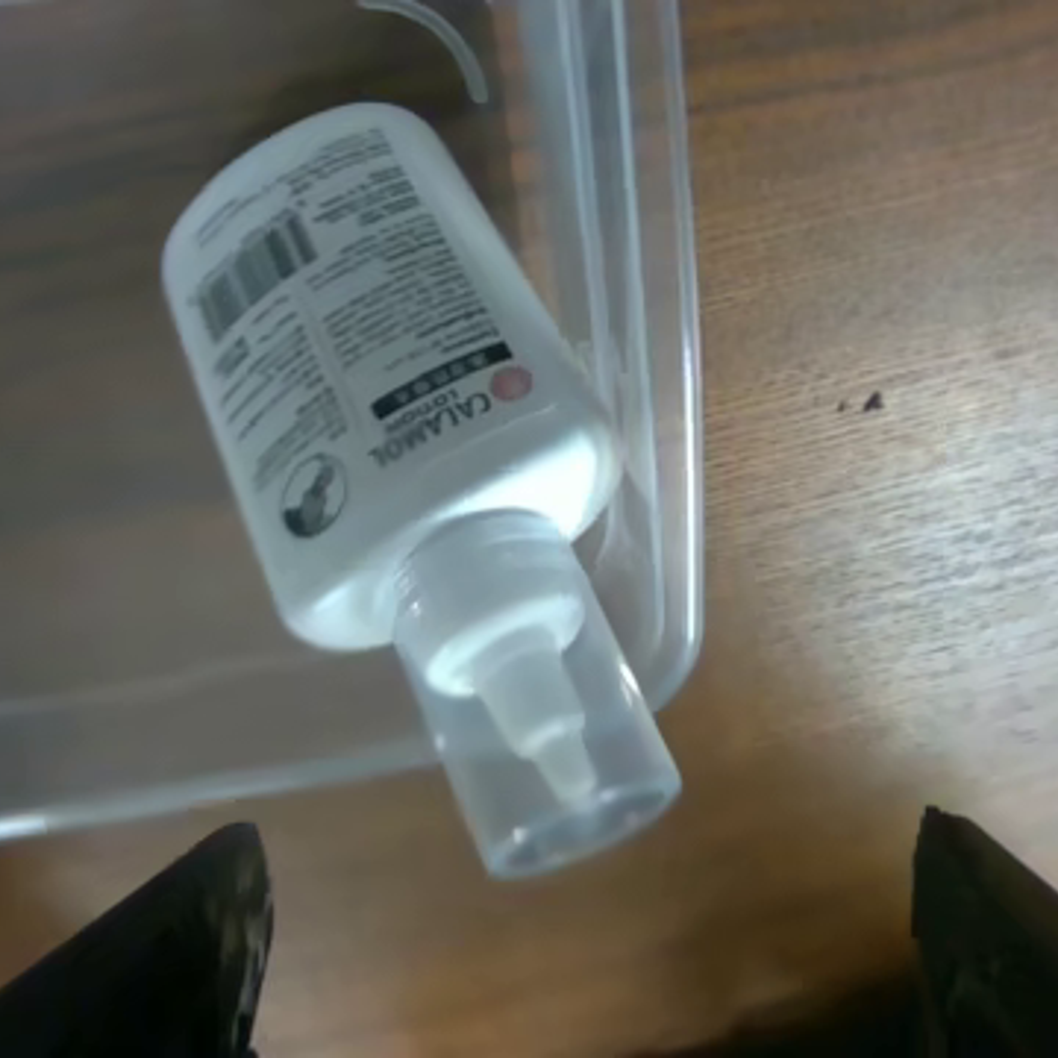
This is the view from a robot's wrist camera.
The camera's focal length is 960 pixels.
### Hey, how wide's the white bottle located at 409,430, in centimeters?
5.9 centimeters.

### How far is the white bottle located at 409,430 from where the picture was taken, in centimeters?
14.4 centimeters.

